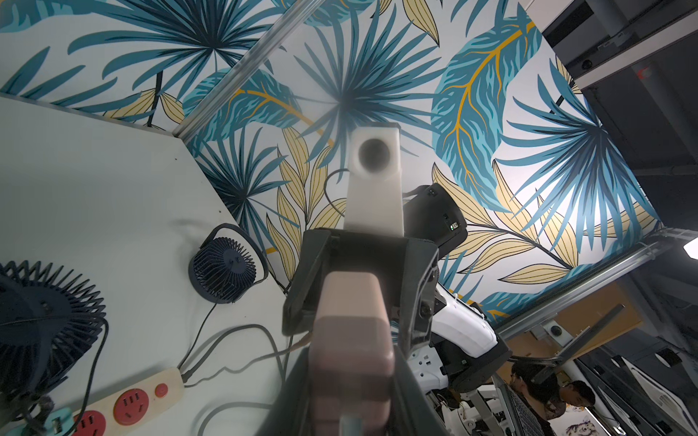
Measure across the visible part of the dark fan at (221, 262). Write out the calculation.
Physical size ≈ 13.5 cm
Opposite edges: (205, 240), (244, 291)
Size in the image = √((244 - 205)² + (291 - 240)²) = 64 px
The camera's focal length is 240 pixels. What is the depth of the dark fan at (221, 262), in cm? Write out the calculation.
Distance from the camera = focal length · physical size / size in the image = 240 · 13.5 / 64 = 50.6 cm
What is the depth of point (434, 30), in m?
0.640
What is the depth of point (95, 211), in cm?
42.6
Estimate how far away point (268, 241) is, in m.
0.794
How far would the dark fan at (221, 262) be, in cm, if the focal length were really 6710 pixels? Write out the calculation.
Distance from the camera = focal length · physical size / size in the image = 6710 · 13.5 / 64 = 1415.4 cm
